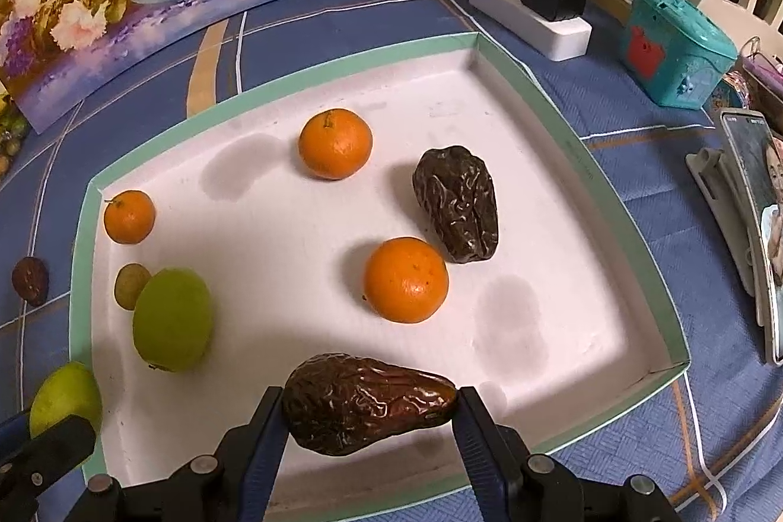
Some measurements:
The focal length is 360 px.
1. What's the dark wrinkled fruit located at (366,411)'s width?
2.9 cm
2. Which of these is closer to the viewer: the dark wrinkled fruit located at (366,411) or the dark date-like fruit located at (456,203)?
the dark wrinkled fruit
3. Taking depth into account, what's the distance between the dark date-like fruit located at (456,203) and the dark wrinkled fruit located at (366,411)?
9.4 cm
